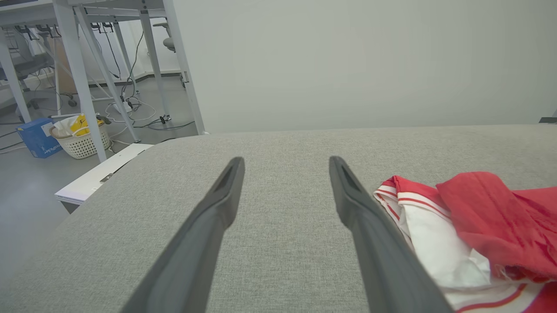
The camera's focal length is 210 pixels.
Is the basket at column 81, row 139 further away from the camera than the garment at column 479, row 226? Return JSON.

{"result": true}

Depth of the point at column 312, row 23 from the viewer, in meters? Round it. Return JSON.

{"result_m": 0.56}

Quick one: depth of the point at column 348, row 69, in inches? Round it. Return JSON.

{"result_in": 24}

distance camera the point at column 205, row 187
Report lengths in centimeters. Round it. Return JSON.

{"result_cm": 32}

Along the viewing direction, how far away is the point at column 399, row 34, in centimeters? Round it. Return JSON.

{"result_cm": 56}

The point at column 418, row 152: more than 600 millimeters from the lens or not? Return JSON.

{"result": false}

